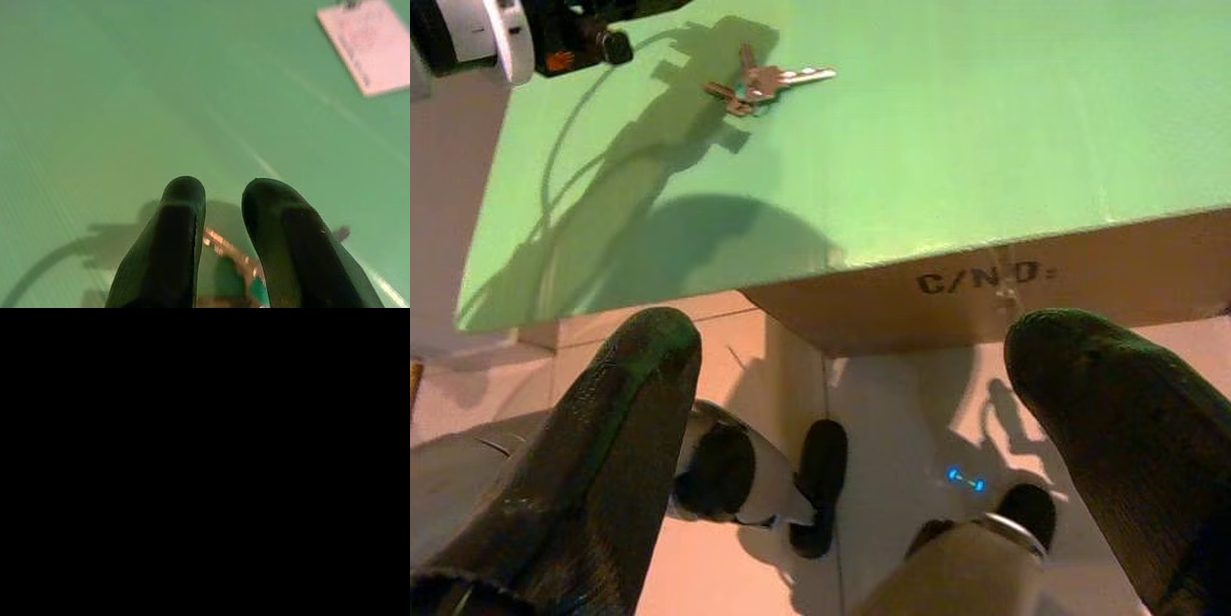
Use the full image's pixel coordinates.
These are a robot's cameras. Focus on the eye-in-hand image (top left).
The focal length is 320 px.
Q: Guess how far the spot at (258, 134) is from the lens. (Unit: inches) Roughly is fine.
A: It's 8 inches away.
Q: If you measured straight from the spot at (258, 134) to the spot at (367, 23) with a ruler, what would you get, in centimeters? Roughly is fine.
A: That's roughly 13 centimeters.
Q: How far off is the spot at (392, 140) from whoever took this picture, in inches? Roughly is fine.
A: That's 7 inches.
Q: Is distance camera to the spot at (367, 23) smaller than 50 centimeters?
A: yes
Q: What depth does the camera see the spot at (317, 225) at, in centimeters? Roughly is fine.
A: It's 7 centimeters away.
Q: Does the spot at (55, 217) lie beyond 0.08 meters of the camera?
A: yes
